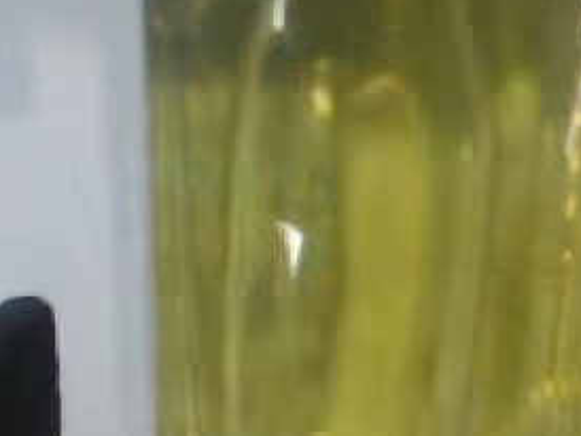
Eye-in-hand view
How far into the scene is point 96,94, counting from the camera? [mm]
It's roughly 169 mm from the lens.

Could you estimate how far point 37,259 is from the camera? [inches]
The camera is 7 in from point 37,259.

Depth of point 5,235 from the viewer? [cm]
It's roughly 18 cm from the lens.

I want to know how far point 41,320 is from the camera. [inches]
Somewhere near 5 in.

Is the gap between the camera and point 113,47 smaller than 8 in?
yes

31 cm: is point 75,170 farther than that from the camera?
no

